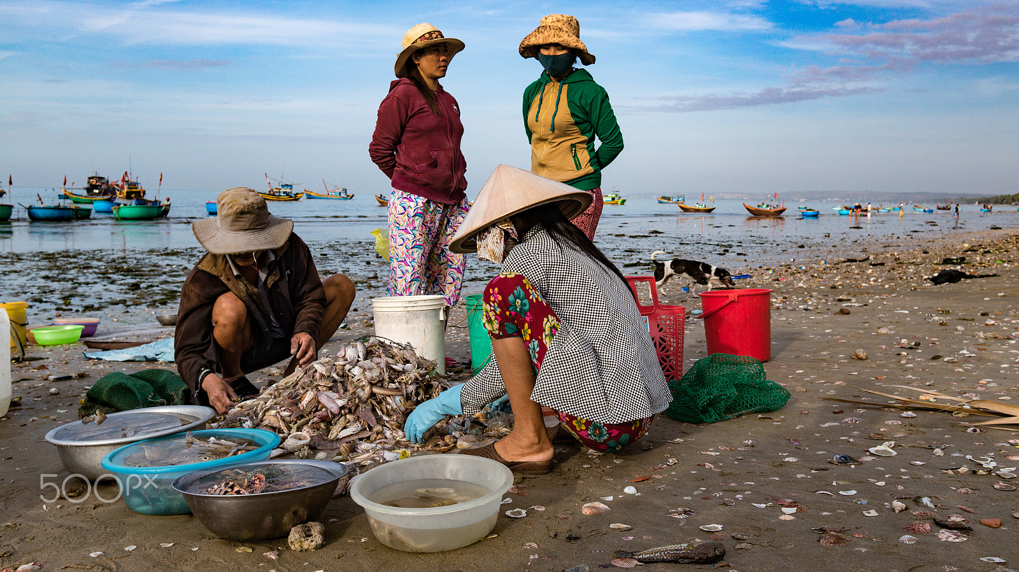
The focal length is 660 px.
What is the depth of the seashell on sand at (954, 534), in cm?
221.9
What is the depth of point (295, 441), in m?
3.416
